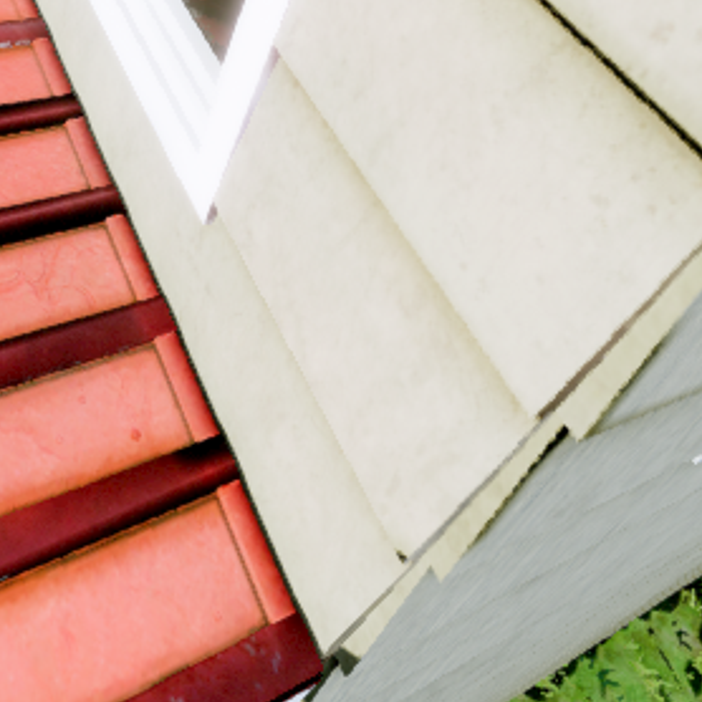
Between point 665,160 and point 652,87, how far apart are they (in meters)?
0.05

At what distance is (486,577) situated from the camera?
1.03 metres

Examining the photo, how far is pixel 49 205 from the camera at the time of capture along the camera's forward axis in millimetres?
1250

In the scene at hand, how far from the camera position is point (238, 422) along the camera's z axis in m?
1.09

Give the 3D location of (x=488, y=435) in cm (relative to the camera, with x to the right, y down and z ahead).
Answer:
(12, 7, 72)

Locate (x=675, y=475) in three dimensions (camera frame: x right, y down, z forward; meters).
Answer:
(0.47, 0.17, 1.22)

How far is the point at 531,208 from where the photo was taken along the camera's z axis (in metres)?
0.62

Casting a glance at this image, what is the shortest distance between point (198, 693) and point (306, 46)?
69 centimetres

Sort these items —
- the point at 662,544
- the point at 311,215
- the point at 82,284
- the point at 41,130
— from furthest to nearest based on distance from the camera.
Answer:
1. the point at 662,544
2. the point at 41,130
3. the point at 82,284
4. the point at 311,215

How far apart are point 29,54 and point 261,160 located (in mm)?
779

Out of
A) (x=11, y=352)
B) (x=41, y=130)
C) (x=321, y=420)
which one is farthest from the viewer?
(x=41, y=130)

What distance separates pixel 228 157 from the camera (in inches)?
38.8

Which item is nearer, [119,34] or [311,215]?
[311,215]

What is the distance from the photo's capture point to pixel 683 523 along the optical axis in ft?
6.33

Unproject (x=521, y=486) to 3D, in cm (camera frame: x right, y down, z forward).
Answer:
(15, 11, 74)

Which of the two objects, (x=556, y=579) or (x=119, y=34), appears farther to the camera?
(x=556, y=579)

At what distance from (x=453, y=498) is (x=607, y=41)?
1.40ft

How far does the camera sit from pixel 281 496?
3.37 feet

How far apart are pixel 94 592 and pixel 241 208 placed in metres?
0.46

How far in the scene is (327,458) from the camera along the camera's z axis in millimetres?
944

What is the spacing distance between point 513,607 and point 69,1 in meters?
1.29

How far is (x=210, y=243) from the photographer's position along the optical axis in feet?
3.57
